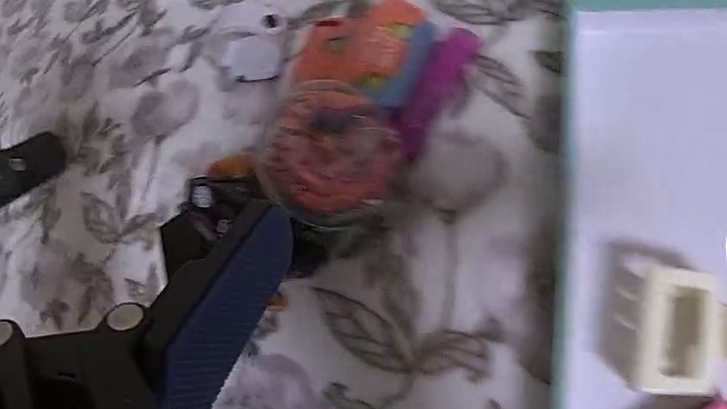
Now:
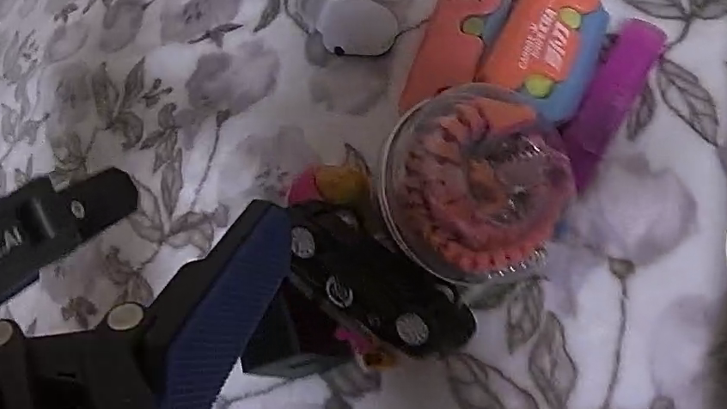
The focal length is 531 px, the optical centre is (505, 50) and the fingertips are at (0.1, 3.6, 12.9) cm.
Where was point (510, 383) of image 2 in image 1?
[371, 313]
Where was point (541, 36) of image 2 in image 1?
[375, 46]
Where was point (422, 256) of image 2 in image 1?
[290, 207]
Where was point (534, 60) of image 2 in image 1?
[369, 64]
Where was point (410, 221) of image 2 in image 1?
[279, 182]
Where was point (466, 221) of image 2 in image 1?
[314, 176]
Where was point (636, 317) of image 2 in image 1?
[462, 254]
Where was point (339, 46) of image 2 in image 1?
[241, 75]
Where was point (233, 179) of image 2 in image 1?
[168, 185]
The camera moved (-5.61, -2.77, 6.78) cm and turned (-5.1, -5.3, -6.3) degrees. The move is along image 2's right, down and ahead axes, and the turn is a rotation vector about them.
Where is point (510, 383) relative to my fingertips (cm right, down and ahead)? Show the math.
Match in image 1: (371, 313)
Lens distortion: too large to triangulate
Depth ≈ 17.0 cm
Right of the camera ≈ 0.2 cm
Down from the camera ≈ 12.4 cm
Offset = (right, down, depth) - fingertips = (0.2, 12.4, 17.0) - (0.1, 3.6, 12.9) = (0.1, 8.8, 4.1) cm
If I closed now, would that point be between the fingertips? no
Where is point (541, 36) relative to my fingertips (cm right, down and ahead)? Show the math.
Match in image 1: (375, 46)
Lens distortion: small
Without the rotation = (375, 46) rotated by (5.1, 5.3, 6.3) degrees = (429, -12)
Disparity in x = 429 - 541 = -112 px
Pixels from centre = 429 - 505 = -76 px
Depth = (focal length * move right - pixels from centre * move ahead) / disparity = (531 * (-5.61) - (-76) * 6.78) / (-112) = (-2978.91 - (-515.28)) / (-112) = -2463.63 / (-112) = 22.0 cm
Right of the camera = (x - centre x) * depth / focal length = (541 - 505) * 22.0 / 531 = 1.5 cm
Down from the camera = (y - centre y) * depth / focal length = (36 - 50) * 22.0 / 531 = -0.6 cm
Offset = (right, down, depth) - fingertips = (1.5, -0.6, 22.0) - (0.1, 3.6, 12.9) = (1.4, -4.2, 9.1) cm
If I closed now, would that point be between the fingertips? no
